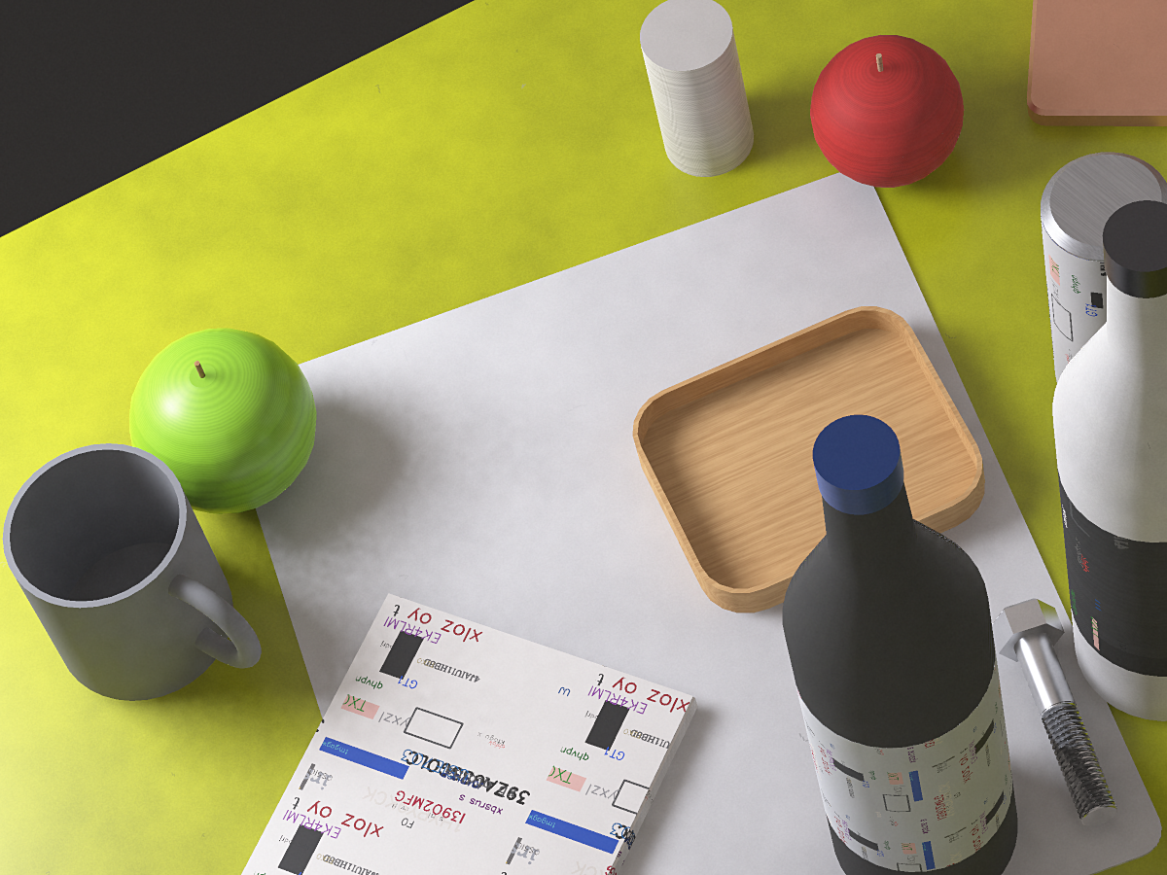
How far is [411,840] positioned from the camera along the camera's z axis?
1583mm

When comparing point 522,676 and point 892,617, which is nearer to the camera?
point 892,617

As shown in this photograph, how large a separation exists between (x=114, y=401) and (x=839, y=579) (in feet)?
1.596

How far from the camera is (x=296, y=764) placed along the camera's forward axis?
1622mm

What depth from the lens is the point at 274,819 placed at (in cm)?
159.8

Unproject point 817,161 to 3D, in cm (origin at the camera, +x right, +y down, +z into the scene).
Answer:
(10.6, -12.5, 174.1)

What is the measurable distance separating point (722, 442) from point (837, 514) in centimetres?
34.8

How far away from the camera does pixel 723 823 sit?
1.576 meters

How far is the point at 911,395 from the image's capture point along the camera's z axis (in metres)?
1.664

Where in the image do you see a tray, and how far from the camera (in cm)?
(764,433), 166.6 cm

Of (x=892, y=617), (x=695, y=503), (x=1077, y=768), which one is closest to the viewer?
(x=892, y=617)

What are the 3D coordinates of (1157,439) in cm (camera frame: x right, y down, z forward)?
(21.0, 0.1, 139.7)

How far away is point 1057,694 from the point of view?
156.0 centimetres

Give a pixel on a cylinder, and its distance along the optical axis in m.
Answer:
(697, 86), 1.687 m

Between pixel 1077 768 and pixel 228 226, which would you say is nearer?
pixel 1077 768

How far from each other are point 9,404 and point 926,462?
0.420 m

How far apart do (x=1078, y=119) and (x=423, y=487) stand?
0.339 m

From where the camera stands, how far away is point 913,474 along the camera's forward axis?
5.392 feet

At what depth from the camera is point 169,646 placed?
1.621 metres
